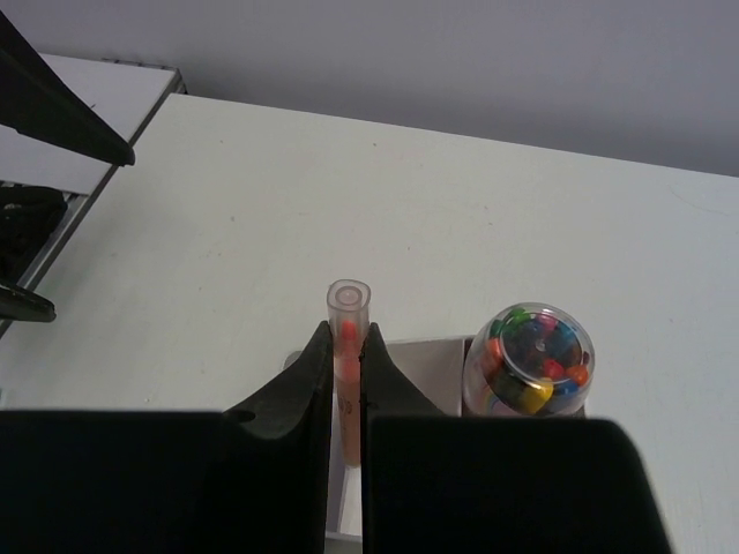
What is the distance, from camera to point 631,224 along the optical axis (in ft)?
1.341

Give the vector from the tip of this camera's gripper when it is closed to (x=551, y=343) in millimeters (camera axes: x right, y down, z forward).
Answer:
(77, 7, 26)

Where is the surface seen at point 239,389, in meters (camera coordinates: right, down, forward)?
(-0.095, 0.077, 0.329)

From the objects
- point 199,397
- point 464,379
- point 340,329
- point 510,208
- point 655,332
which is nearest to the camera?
point 340,329

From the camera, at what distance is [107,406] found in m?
0.321

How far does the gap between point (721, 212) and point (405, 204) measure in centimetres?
29.4

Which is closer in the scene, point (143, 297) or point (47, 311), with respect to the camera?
point (47, 311)

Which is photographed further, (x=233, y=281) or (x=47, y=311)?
(x=233, y=281)

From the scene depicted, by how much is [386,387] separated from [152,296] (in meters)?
0.329

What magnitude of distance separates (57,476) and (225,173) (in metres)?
0.443

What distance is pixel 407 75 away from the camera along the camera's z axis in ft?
1.530

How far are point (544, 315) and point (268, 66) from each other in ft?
1.427

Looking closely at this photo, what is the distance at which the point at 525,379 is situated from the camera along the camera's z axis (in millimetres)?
166

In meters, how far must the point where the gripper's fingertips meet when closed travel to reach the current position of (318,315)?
0.214

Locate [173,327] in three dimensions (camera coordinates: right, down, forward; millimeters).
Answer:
(-154, 34, 355)

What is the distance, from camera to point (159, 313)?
0.361 metres

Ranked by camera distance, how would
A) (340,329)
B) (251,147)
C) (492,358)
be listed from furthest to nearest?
1. (251,147)
2. (492,358)
3. (340,329)

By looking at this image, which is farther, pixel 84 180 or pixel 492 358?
pixel 84 180

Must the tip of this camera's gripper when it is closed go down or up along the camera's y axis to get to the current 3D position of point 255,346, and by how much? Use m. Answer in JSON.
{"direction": "down", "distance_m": 0.032}

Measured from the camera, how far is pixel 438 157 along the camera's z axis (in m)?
0.452

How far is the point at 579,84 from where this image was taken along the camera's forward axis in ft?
1.431

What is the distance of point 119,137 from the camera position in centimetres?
22.7

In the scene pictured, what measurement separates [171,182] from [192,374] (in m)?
0.201

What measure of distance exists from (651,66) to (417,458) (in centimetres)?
50.0

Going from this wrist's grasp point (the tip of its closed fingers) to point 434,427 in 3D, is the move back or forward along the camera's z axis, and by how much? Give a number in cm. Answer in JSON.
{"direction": "back", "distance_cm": 11.6}

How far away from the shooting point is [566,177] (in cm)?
43.9

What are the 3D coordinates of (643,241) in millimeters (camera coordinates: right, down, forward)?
(244, -37, 399)
